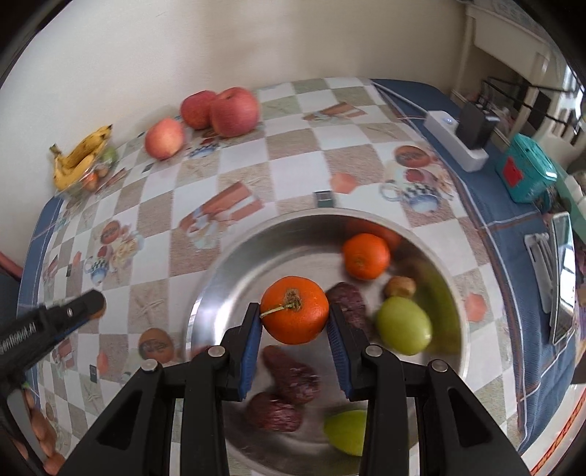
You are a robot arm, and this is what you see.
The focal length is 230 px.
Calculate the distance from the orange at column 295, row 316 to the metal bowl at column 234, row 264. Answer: ~4.3 inches.
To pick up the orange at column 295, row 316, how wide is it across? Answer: ~1.4 inches.
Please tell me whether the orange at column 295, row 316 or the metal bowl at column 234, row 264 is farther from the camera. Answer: The metal bowl.
